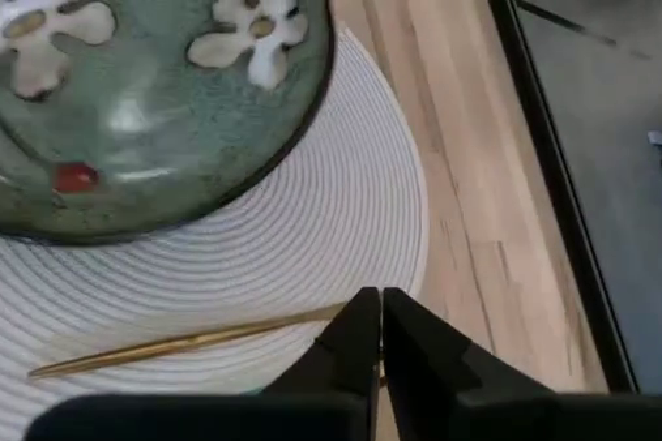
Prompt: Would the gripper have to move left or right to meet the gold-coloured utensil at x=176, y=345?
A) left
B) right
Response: A

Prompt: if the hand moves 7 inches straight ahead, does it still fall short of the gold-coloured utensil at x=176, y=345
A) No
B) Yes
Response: A

